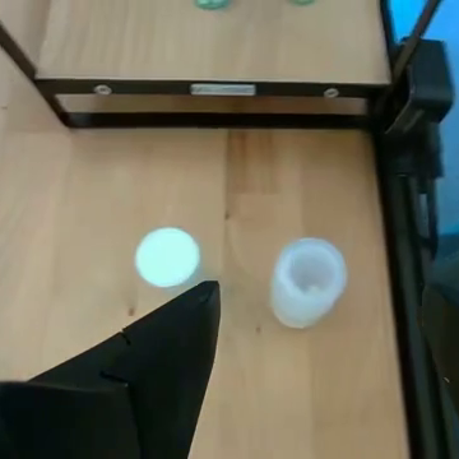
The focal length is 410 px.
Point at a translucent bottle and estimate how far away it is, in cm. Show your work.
Location: (309, 281)
Opposite edges: (272, 276), (343, 290)
Size in pixels = √((343 − 272)² + (290 − 276)²) = 72 px
Physical size ≈ 3.1 cm
Depth = focal length × physical size ÷ size in pixels = 410 × 3.1 ÷ 72 = 17.7 cm
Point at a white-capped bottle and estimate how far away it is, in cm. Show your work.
Location: (167, 256)
Opposite edges: (134, 257), (200, 257)
Size in pixels = 200 − 134 = 66 px
Physical size ≈ 2.8 cm
Depth = focal length × physical size ÷ size in pixels = 410 × 2.8 ÷ 66 = 17.4 cm
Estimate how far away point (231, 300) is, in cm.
23.3
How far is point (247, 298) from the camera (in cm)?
23.4
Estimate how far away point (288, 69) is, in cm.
23.7
